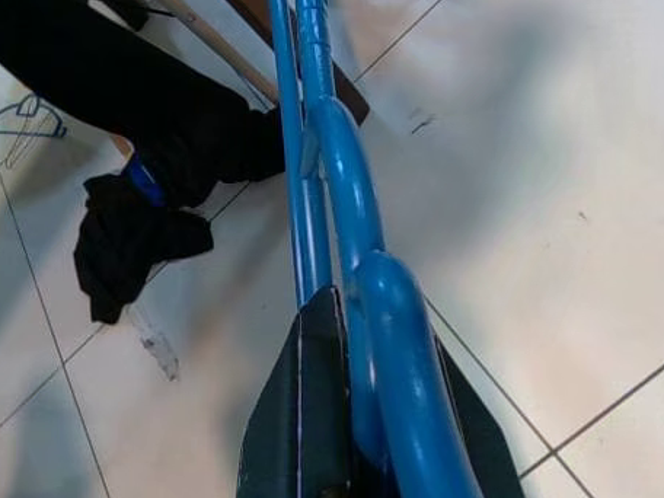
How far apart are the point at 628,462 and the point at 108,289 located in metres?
0.824

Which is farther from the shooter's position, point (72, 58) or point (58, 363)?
point (58, 363)

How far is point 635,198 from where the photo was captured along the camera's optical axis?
72.5 centimetres

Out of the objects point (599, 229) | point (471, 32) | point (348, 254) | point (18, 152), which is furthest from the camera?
point (18, 152)

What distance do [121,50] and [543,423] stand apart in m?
0.743

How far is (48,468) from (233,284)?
46.6 centimetres

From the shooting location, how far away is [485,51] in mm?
853

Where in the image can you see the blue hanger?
(321, 143)

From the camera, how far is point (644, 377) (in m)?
0.677

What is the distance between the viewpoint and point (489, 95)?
83.6cm

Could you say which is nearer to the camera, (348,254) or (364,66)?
(348,254)

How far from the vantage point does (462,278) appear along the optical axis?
0.787 m

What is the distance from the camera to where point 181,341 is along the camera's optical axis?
95.2 centimetres

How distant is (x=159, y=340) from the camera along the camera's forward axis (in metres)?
0.971

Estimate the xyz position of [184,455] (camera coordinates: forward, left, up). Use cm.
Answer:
(89.6, 22.4, -31.3)

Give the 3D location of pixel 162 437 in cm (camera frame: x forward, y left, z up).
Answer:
(92.0, 26.5, -29.4)

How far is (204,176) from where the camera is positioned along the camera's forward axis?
975 millimetres

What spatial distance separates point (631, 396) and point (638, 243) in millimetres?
180
